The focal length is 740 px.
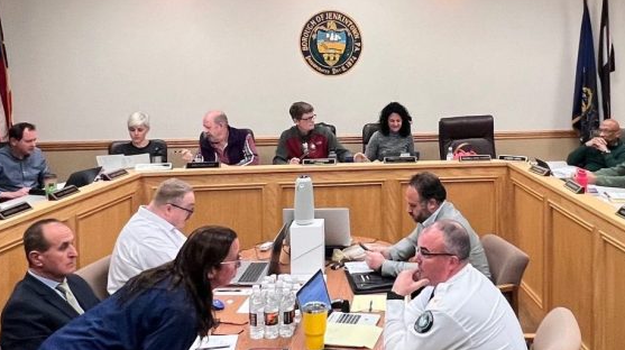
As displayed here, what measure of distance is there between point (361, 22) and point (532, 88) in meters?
2.07

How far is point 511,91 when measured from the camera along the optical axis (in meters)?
8.20

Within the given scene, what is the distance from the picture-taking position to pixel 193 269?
96.8 inches

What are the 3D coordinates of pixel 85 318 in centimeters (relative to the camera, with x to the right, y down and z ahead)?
(-72, 45, 247)

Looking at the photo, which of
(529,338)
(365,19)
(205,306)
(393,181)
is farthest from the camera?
(365,19)

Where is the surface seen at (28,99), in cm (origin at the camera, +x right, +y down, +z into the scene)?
(-295, -80, 803)

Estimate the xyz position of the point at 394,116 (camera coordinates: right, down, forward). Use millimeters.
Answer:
(752, -536, 6677)

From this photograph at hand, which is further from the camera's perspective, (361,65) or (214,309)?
(361,65)

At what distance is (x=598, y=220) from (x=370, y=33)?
462 cm

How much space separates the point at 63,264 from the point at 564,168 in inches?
149

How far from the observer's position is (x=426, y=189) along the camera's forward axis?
370 centimetres

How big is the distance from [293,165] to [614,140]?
281cm

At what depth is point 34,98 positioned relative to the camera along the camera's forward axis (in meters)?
8.03

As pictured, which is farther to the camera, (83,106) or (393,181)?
(83,106)

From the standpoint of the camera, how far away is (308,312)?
284 cm

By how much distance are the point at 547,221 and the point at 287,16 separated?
420 cm

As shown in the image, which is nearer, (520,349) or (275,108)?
(520,349)

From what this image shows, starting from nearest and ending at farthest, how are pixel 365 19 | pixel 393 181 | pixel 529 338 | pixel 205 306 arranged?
pixel 205 306, pixel 529 338, pixel 393 181, pixel 365 19

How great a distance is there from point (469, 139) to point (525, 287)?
1.92 m

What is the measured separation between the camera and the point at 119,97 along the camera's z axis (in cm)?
801

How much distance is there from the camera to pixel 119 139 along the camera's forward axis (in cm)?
811

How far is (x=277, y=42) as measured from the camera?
314 inches

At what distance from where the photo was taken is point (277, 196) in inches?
214
